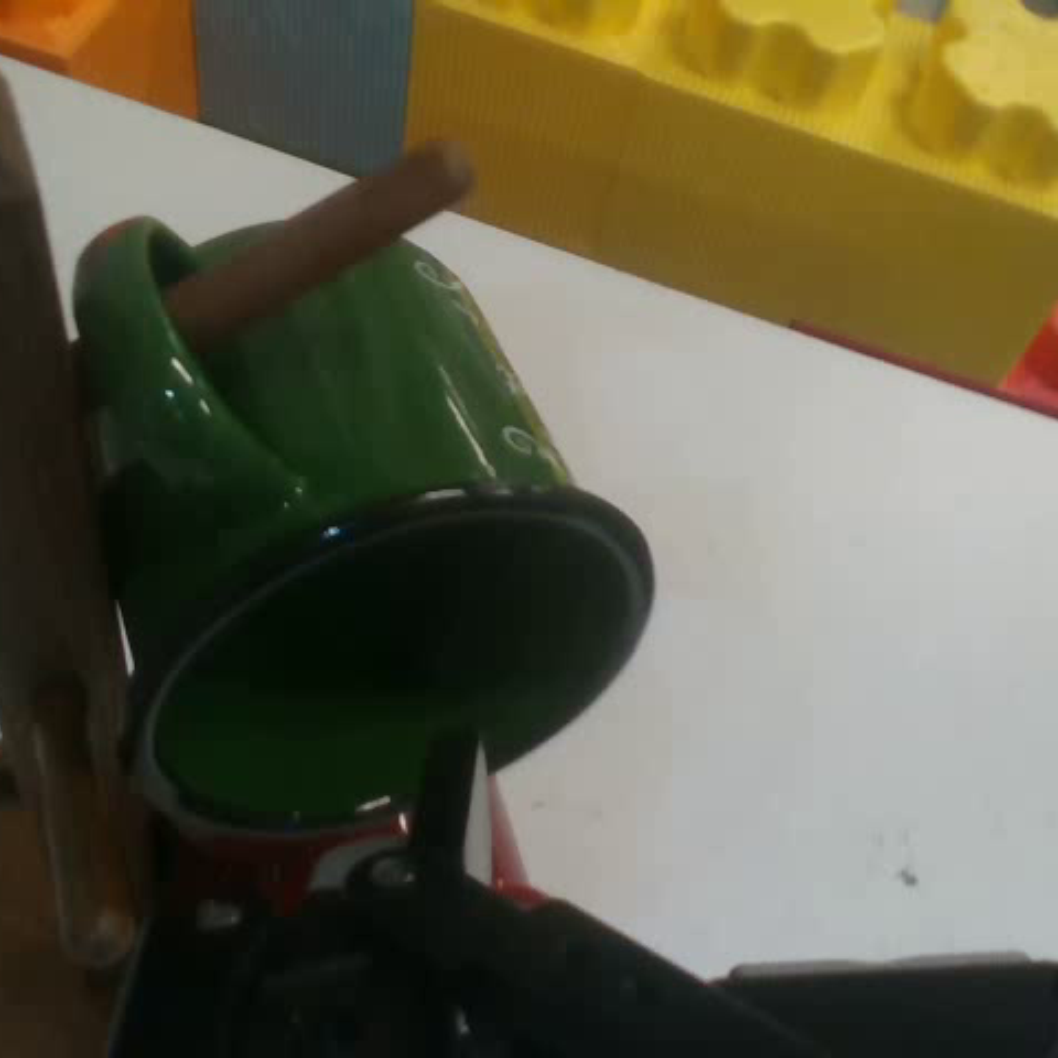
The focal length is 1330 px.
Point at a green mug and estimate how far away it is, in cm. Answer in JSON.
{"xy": [406, 611], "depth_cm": 25.8}
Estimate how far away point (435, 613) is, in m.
0.257
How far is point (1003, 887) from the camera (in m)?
0.458
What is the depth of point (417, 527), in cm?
18.6
